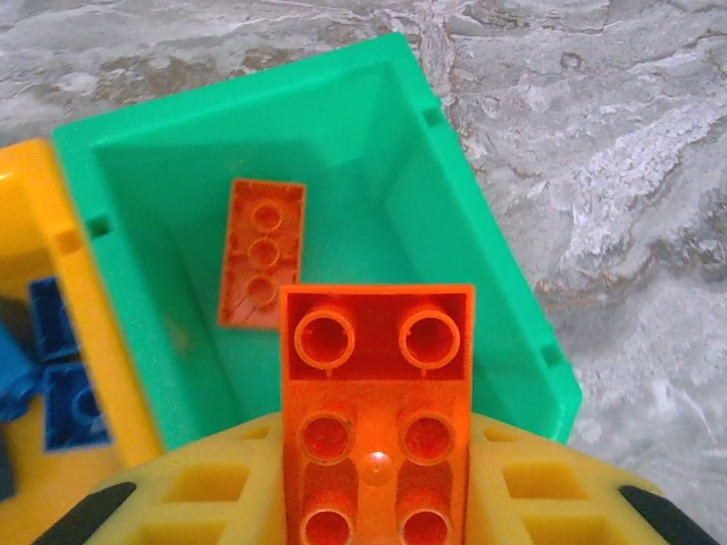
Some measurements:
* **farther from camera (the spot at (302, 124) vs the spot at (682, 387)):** the spot at (682, 387)
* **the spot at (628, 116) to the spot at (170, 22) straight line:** 261 millimeters
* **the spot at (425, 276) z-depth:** 204 millimeters
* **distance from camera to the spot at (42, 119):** 211 millimeters
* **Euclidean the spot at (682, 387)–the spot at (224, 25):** 308 millimeters
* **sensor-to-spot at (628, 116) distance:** 260 millimeters
